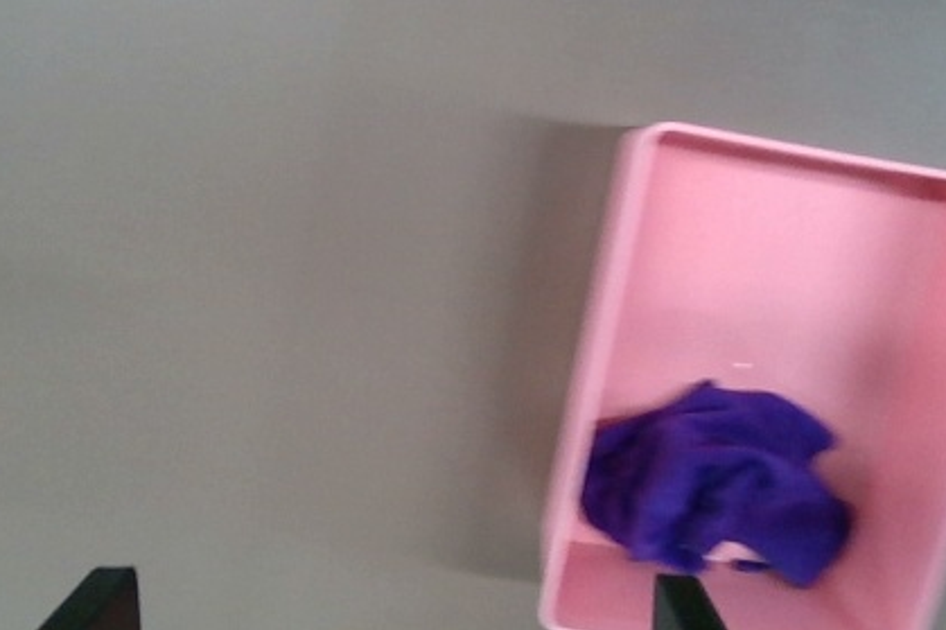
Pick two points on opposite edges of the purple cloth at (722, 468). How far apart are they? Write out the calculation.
Actual size ≈ 10.9 cm
Opposite edges: (708, 551), (737, 391)
Apparent size = sqrt((737 - 708)^2 + (551 - 391)^2) = 163 px
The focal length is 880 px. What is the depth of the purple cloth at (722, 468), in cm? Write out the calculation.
Depth = focal length * actual size / apparent size = 880 * 10.9 / 163 = 58.8 cm
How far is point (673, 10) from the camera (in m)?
0.556
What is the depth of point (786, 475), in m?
0.578
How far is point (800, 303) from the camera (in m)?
0.600
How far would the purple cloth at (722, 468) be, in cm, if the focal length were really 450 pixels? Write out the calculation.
Depth = focal length * actual size / apparent size = 450 * 10.9 / 163 = 30.1 cm
